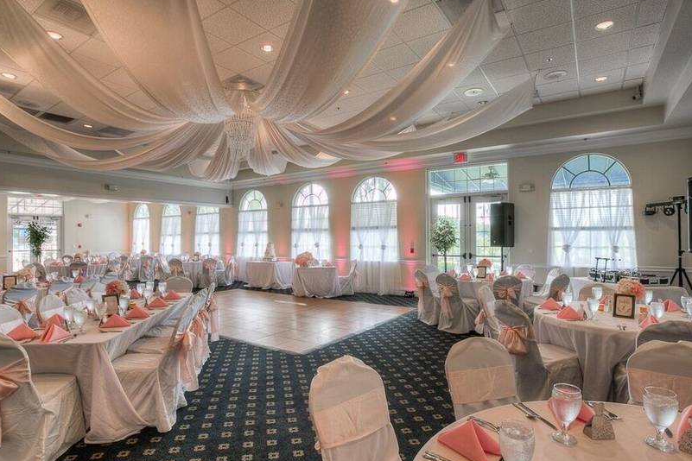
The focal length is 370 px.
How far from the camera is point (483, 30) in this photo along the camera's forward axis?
3.36 m

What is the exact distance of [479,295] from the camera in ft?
15.4

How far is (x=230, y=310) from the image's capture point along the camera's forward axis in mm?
7866

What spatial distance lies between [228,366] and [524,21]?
17.6ft

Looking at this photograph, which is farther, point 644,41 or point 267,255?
point 267,255

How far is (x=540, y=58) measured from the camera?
209 inches

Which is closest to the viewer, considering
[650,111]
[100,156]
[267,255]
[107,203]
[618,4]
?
[618,4]

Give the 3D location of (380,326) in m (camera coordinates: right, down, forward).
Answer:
(0.59, 1.66, 6.42)

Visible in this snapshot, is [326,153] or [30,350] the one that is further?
[326,153]

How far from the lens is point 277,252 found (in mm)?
12296

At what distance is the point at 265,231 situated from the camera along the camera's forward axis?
41.4 ft

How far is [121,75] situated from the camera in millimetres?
5413

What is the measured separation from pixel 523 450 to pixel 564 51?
5.67m

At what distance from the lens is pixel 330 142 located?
456 centimetres

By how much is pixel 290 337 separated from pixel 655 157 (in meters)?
7.50

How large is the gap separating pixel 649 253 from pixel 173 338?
8288 millimetres

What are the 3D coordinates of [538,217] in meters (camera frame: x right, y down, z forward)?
(4.12, -0.29, 8.13)

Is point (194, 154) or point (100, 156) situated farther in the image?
point (100, 156)

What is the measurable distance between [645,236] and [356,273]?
6.32 meters

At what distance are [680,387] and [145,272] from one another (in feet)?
46.8

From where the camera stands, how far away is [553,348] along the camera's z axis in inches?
139

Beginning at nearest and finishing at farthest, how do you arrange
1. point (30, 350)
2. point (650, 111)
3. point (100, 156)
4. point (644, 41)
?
point (30, 350) < point (644, 41) < point (650, 111) < point (100, 156)

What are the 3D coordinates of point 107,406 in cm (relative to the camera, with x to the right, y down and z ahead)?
(-182, 134, 276)
